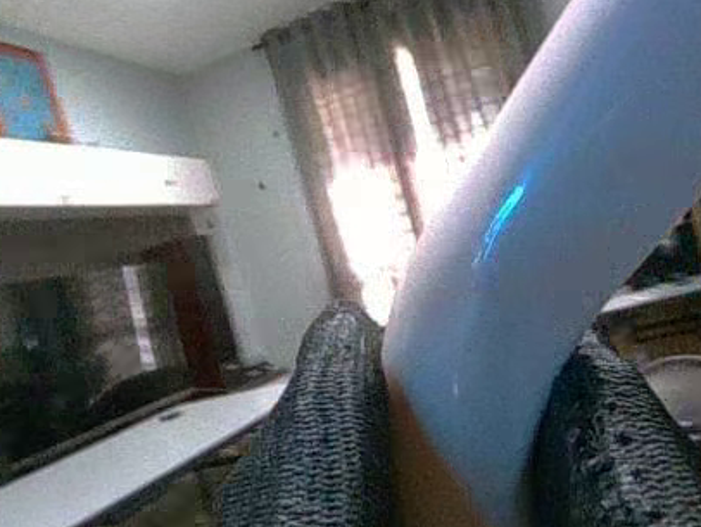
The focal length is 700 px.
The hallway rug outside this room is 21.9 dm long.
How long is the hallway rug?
21.9 dm
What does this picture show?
A tilted view of a room with a large, smooth pale blue-white object close to the camera between two dark textured gripper fingers, and a bright curtained window behind.
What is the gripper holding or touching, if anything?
A smooth, pale blue-white object
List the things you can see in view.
Two dark textured gripper fingers, a smooth pale object, a curtained window, a white shelf, a framed picture, a dark glossy screen-like panel and a white surface below it.
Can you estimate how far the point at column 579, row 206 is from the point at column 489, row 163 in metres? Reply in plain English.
The point at column 489, row 163 and the point at column 579, row 206 are 0.011 meters apart.
